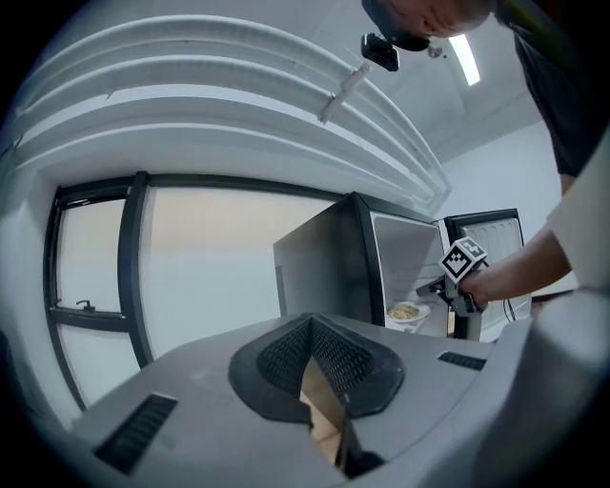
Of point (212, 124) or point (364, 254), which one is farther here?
point (212, 124)

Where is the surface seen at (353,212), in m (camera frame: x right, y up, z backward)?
(0.054, 0.038, -0.165)

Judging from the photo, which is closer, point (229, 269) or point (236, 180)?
point (229, 269)

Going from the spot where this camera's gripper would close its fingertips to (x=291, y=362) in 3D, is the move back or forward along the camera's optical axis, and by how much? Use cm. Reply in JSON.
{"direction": "back", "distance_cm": 2.9}

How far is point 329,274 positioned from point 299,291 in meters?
0.11

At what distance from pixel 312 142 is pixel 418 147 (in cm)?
97.0

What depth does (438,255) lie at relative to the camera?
350 mm

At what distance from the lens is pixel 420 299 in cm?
39.0

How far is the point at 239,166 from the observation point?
31.02 inches

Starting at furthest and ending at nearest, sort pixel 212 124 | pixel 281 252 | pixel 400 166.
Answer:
pixel 400 166 > pixel 212 124 > pixel 281 252

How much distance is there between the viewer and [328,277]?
8.24 inches

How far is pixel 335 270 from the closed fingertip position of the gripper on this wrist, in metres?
0.09

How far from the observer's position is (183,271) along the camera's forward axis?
665mm

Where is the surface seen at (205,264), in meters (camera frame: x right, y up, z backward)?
(-0.593, -0.121, -0.733)

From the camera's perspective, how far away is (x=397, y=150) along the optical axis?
101.4 cm

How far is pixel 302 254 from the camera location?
0.28 metres

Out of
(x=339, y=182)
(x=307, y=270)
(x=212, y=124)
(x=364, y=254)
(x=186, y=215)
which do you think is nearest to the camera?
(x=364, y=254)

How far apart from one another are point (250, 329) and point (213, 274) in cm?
84.4

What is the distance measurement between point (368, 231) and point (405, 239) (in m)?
0.39

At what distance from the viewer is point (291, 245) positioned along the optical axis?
32.2 cm

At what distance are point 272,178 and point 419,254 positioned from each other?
993 mm

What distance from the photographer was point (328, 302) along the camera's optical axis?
210 mm

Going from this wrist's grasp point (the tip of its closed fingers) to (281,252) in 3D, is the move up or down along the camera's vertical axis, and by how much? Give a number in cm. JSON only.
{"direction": "up", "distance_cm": 3.1}

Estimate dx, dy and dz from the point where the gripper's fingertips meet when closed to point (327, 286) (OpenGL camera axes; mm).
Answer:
(22, -11, -101)

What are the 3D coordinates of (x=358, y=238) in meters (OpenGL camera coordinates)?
(0.059, 0.006, -0.160)

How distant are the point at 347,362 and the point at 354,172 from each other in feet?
4.15

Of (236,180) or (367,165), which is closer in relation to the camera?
(236,180)
